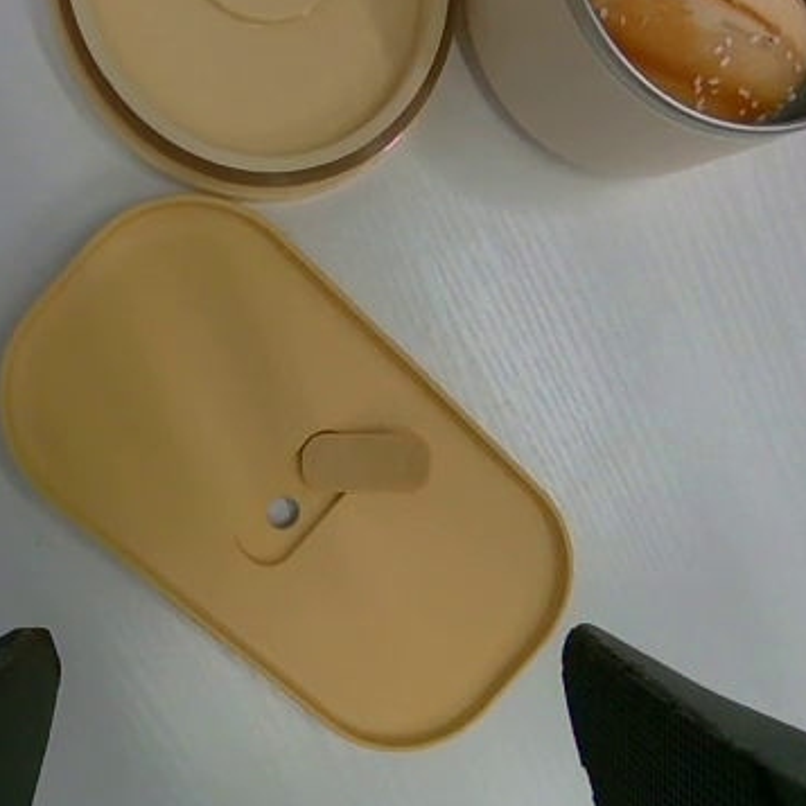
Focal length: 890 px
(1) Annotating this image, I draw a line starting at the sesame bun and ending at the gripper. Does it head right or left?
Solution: Left
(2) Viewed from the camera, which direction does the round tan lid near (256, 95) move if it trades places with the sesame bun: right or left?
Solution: Right
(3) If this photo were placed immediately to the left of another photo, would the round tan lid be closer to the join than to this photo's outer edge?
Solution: No
